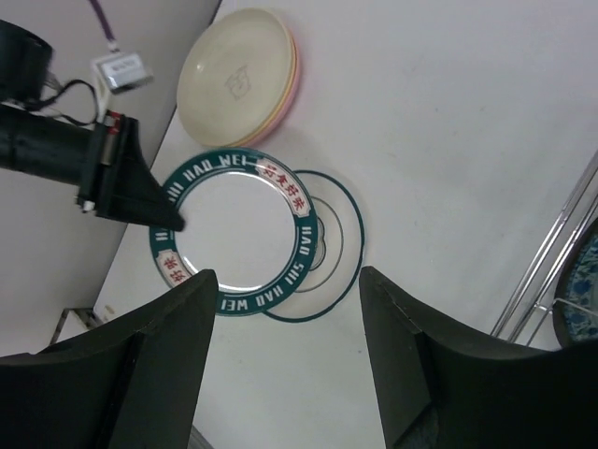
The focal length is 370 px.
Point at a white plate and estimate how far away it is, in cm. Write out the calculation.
Pixel: (237, 69)
Endpoints: (184, 126), (284, 26)
Size in the image = sqrt((284 - 184)^2 + (126 - 26)^2) = 141 px
Real size: about 19.7 cm
Depth = focal length * real size / size in the image = 370 * 19.7 / 141 = 51.7 cm
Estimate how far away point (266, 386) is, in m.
0.439
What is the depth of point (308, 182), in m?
0.447
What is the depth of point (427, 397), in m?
0.069
